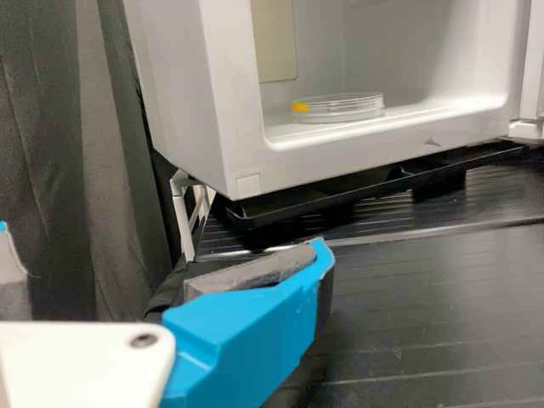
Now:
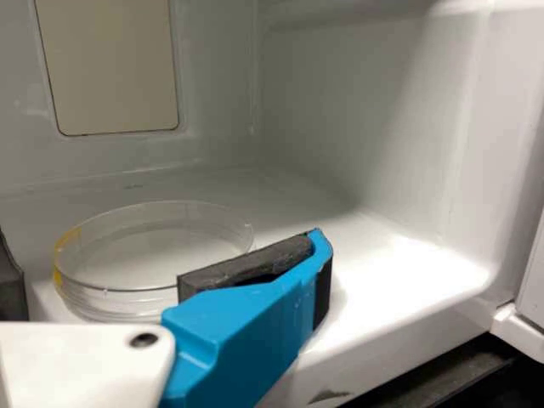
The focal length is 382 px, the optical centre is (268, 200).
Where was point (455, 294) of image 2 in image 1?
[486, 107]
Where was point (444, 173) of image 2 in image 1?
[474, 55]
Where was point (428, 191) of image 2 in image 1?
[467, 68]
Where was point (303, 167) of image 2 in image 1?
[384, 89]
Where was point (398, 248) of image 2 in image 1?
[453, 103]
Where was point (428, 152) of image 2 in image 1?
[464, 47]
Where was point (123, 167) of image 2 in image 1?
[267, 104]
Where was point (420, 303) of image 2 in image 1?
[468, 109]
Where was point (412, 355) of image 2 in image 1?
[467, 135]
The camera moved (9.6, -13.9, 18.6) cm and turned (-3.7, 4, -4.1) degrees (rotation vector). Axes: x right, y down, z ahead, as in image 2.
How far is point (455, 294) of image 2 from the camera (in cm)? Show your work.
Match in image 1: (486, 107)
Lens distortion: small
Without the rotation = (486, 107) rotated by (3.7, -4, 4.1) degrees = (462, 99)
Disparity in y = 99 - 294 = -195 px
Pixels from centre = 99 - 200 = -101 px
Depth = (focal length * move down - pixels from centre * move ahead) / disparity = (382 * (-13.9) - (-101) * 18.6) / (-195) = (-5309.8 - (-1878.6)) / (-195) = -3431.2 / (-195) = 17.6 cm
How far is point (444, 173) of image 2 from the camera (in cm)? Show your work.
Match in image 1: (474, 55)
Lens distortion: small
Without the rotation = (474, 55) rotated by (3.7, -4, 4.1) degrees = (456, 46)
Disparity in y = 46 - 173 = -127 px
Pixels from centre = 46 - 200 = -154 px
Depth = (focal length * move down - pixels from centre * move ahead) / disparity = (382 * (-13.9) - (-154) * 18.6) / (-127) = (-5309.8 - (-2864.4)) / (-127) = -2445.4 / (-127) = 19.3 cm
